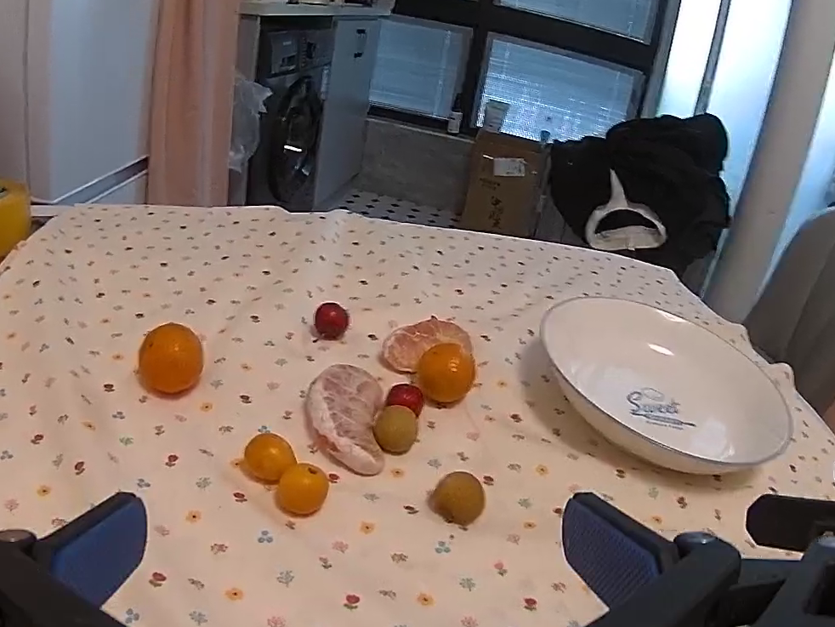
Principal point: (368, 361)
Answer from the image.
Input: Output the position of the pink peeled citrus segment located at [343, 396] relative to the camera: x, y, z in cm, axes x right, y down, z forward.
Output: (-0.9, 2.8, 37.2)
